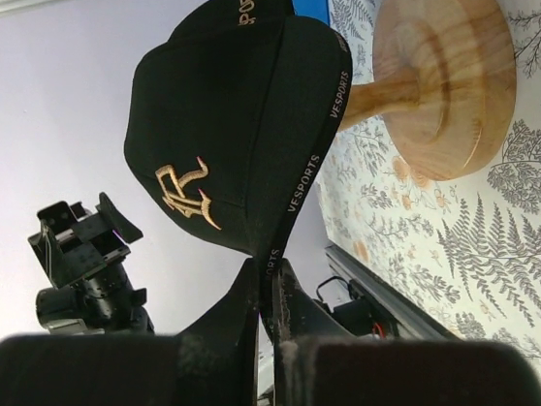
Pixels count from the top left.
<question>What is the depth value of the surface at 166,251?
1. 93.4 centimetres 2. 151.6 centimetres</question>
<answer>1.</answer>
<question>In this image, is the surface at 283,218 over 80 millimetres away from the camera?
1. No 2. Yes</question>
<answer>2.</answer>
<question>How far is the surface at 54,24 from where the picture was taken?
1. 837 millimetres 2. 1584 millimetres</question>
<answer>1.</answer>
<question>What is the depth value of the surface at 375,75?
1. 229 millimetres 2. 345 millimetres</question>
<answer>2.</answer>
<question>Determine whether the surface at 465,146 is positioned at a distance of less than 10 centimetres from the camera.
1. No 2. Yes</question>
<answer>1.</answer>
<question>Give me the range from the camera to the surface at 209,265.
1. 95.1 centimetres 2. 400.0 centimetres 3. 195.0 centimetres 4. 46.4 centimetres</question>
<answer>1.</answer>
